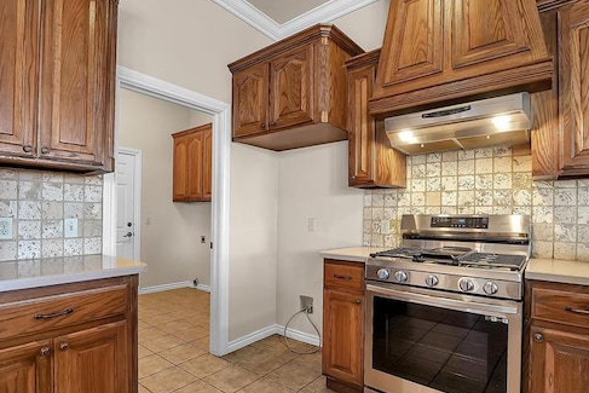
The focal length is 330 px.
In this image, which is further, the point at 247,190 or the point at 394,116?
the point at 247,190

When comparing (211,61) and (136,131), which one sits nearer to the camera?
(211,61)

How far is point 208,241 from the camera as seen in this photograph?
508cm

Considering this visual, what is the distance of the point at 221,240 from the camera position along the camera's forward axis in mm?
2873

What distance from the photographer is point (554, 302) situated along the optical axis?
1483mm

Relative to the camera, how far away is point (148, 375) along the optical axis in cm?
241

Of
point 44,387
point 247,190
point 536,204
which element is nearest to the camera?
point 44,387

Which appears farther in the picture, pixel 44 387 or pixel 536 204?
pixel 536 204

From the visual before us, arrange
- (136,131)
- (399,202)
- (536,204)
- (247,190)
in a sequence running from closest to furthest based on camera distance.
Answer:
(536,204) → (399,202) → (247,190) → (136,131)

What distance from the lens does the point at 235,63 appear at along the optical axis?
9.54ft

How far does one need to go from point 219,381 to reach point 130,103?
13.4ft

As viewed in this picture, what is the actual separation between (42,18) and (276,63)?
5.04ft

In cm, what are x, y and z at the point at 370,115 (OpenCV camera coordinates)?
(52, -55, 229)

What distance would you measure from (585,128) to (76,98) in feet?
8.41

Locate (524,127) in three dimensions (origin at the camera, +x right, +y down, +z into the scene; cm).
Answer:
(125, -37, 183)

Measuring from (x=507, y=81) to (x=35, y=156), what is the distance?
231cm

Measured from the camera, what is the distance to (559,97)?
1.78 metres

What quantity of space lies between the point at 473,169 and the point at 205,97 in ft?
6.90

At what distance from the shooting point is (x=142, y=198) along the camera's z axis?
16.2ft

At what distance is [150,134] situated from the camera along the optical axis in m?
5.04

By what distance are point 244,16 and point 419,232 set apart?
95.1 inches

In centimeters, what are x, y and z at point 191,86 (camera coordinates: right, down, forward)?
(-81, -86, 264)

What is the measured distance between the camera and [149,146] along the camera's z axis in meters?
5.02
